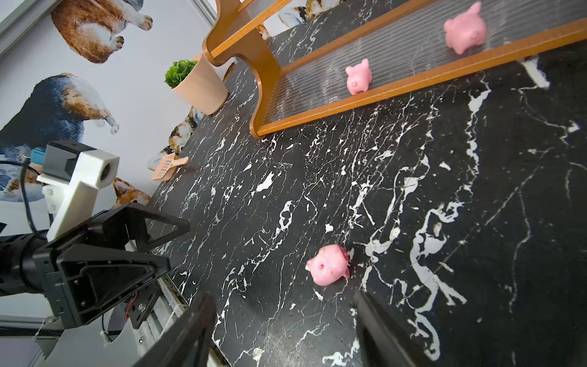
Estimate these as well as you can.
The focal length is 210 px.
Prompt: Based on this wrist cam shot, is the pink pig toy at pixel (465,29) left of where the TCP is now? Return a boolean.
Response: false

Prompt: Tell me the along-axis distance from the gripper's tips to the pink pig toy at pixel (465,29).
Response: 20.4 cm

